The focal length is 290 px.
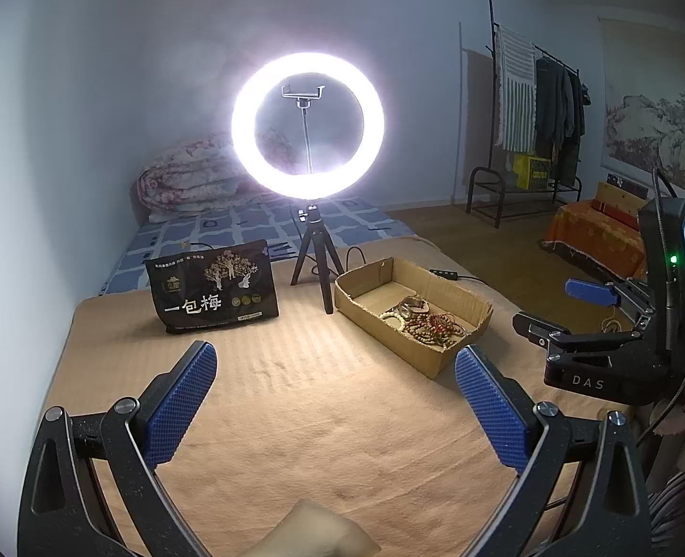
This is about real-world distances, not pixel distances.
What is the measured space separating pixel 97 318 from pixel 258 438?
0.488m

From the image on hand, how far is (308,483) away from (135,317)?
49.4cm

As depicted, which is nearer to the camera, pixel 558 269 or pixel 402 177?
pixel 558 269

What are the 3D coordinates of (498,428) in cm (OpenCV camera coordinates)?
(5.1, 4.9, 7.6)

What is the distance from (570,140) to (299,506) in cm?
283.2

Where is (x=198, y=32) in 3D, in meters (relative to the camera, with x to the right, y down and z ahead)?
(-0.763, -1.305, 1.004)

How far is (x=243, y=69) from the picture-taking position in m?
1.228

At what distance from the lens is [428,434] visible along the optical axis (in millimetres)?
334

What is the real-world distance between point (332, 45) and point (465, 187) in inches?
60.86

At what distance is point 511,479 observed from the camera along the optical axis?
0.257 m

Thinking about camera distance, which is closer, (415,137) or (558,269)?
(558,269)

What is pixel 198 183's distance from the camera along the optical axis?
1075mm

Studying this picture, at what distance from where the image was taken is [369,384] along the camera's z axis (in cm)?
41.3

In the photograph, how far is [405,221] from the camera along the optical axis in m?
1.924

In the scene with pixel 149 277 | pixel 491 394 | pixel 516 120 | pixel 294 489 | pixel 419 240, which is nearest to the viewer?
pixel 491 394

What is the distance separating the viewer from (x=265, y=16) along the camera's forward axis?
43.07 inches

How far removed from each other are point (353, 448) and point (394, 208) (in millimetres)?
1961

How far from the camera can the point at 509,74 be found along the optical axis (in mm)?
1422

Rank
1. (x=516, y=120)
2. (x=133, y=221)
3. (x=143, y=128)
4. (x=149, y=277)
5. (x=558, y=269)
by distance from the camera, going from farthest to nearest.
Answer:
1. (x=516, y=120)
2. (x=558, y=269)
3. (x=143, y=128)
4. (x=133, y=221)
5. (x=149, y=277)

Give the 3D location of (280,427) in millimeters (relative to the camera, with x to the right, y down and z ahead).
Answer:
(-80, 198, 346)

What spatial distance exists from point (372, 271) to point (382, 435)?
35.0 centimetres

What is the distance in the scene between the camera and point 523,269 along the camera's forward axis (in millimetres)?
1345

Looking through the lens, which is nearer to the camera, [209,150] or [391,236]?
[391,236]
